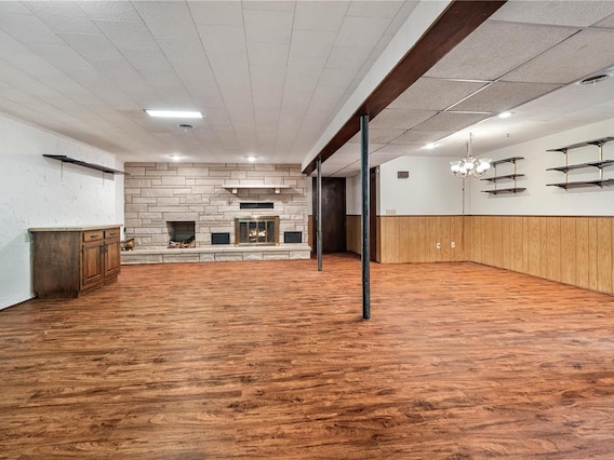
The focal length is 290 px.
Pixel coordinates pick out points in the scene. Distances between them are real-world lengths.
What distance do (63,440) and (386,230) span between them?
6450 millimetres

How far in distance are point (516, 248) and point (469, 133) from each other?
103 inches

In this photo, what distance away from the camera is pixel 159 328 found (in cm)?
290

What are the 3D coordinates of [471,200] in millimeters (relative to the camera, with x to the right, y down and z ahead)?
(3856, -698, 7134)

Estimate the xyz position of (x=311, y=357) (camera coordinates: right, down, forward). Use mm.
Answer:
(32, 1015, 2334)

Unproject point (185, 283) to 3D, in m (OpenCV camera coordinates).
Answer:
(-2.06, 0.90, 4.86)

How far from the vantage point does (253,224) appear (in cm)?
778

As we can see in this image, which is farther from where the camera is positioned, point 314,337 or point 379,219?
point 379,219

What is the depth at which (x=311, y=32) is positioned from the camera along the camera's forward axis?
2.16 meters

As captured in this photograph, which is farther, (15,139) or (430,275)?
(430,275)

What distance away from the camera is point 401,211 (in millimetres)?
7074

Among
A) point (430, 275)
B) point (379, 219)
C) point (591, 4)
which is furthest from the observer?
point (379, 219)

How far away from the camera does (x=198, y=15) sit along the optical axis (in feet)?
6.34

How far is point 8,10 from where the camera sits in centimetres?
181

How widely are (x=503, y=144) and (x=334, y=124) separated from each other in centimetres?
386

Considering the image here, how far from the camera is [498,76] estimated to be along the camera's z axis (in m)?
2.32

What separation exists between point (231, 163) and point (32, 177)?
418 centimetres

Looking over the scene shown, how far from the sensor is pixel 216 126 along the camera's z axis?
440cm

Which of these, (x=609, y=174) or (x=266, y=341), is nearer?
(x=266, y=341)

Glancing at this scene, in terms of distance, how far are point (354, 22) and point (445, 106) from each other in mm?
1364

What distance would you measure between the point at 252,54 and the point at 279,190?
17.4 ft

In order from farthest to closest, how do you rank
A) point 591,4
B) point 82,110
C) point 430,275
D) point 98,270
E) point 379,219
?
point 379,219, point 430,275, point 98,270, point 82,110, point 591,4

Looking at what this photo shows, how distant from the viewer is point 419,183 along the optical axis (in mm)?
7104
